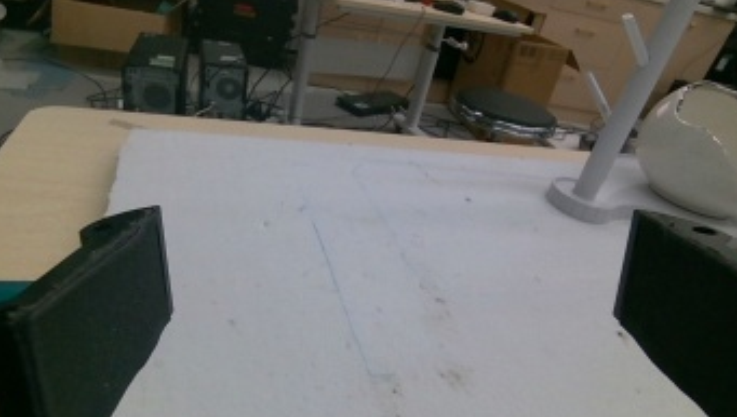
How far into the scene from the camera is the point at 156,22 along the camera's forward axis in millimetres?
2084

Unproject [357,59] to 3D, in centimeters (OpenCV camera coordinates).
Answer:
(-4.8, -62.7, 196.3)

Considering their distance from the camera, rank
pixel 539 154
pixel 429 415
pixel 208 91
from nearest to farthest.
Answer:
pixel 429 415 → pixel 539 154 → pixel 208 91

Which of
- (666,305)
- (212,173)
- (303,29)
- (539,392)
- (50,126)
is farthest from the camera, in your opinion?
(303,29)

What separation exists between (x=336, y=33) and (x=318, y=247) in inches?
68.50

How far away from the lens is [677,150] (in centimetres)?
43.3

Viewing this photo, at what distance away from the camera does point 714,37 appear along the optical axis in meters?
3.08

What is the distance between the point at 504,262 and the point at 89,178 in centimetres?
30.9

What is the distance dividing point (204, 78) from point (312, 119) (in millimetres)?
718

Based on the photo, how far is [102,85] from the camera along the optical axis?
2.03 meters

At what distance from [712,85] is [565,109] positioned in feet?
9.31

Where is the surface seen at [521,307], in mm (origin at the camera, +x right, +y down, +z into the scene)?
(94, 61, 295)

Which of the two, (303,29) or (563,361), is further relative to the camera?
(303,29)

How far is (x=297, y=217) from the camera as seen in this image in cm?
32.5

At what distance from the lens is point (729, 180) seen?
1.355 ft

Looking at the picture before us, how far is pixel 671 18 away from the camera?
1.153 feet

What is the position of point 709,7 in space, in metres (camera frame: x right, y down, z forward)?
(2.163, -1.279, 3.043)

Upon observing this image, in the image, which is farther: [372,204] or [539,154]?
[539,154]

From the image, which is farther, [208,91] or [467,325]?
[208,91]

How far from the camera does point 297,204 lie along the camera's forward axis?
0.34m

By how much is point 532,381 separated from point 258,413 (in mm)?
139

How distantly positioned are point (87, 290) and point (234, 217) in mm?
252

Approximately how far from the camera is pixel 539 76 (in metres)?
2.27
